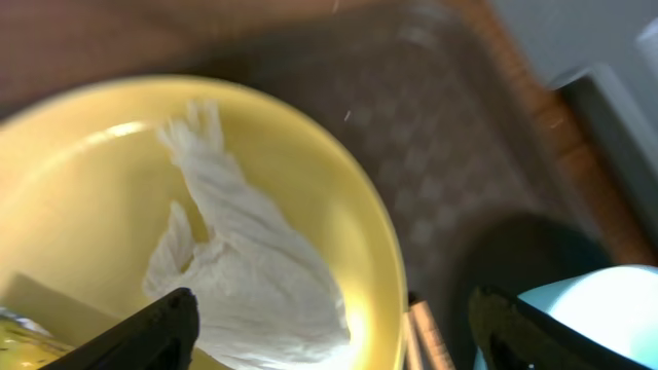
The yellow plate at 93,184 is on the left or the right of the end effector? left
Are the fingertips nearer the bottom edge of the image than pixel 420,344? no
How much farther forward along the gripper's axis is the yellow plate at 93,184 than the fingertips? 2.2 inches
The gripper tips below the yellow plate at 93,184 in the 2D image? yes
